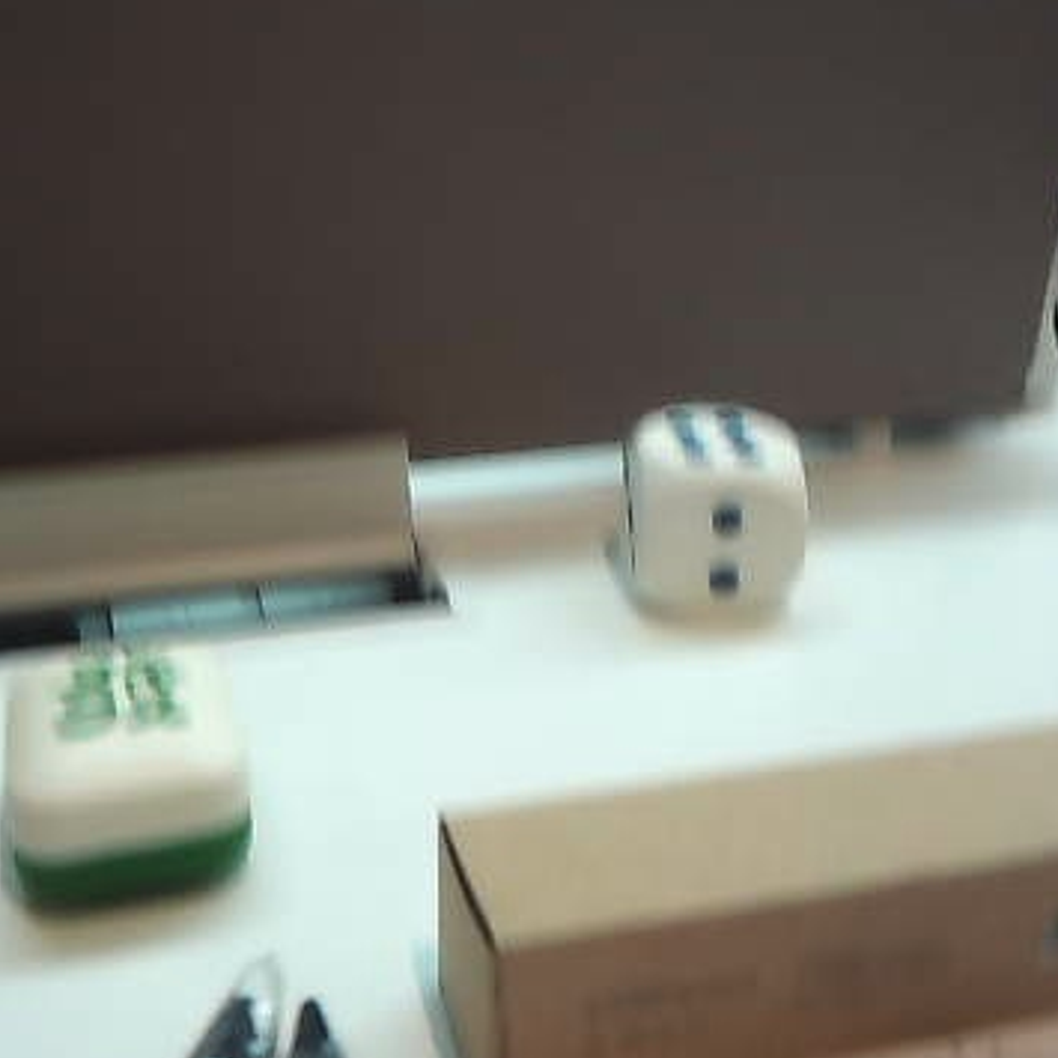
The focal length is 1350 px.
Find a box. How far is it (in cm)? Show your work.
Location: (853, 898)
Endpoints: (862, 751), (902, 1041)
Span in pixels = √((902 - 862)² + (1041 - 751)²) = 293 px
True span ≈ 9.0 cm
Distance = focal length · true span / span in pixels = 1350 · 9.0 / 293 = 41.5 cm
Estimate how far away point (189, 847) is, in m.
0.486
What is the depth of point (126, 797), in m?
0.470
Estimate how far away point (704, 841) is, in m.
0.419
